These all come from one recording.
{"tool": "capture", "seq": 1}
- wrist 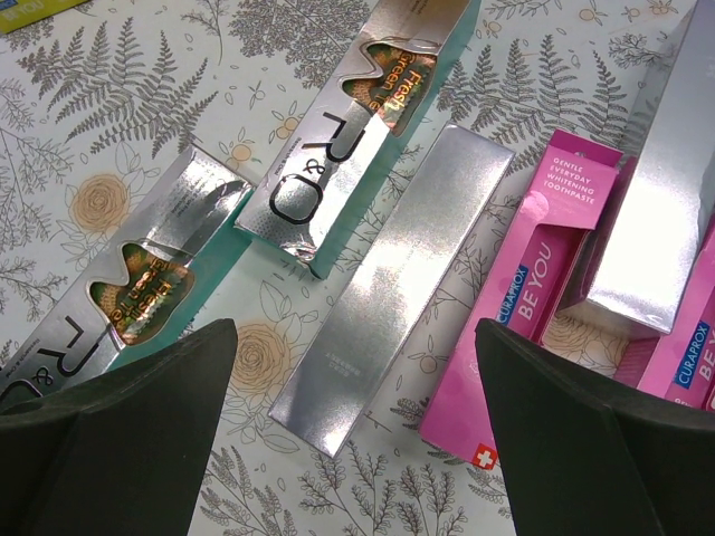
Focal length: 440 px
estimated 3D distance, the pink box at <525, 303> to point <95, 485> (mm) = 187
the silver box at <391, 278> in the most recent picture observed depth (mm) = 205
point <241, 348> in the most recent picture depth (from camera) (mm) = 251
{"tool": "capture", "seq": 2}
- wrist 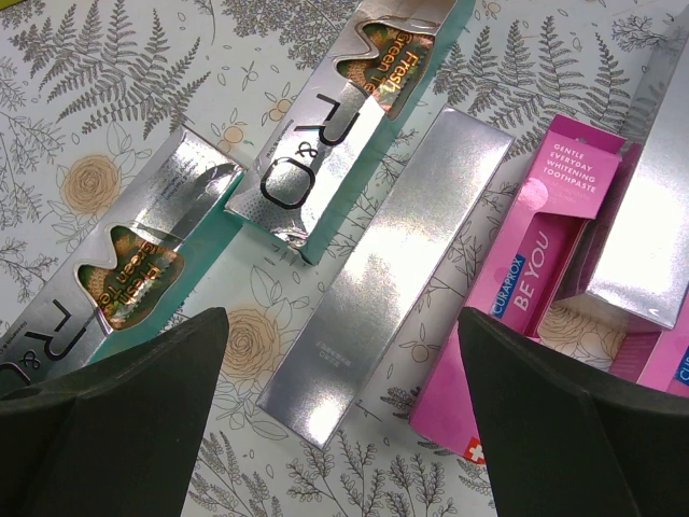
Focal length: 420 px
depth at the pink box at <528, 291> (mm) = 199
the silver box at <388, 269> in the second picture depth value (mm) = 191
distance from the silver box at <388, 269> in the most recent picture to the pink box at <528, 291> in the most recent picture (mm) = 68
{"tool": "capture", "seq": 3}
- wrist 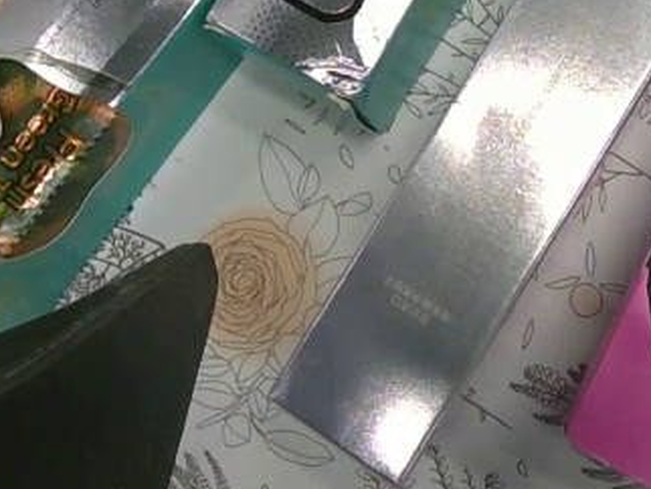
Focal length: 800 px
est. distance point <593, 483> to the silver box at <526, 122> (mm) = 101
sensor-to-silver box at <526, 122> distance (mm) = 179
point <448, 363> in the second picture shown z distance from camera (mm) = 192
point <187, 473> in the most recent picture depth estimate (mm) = 243
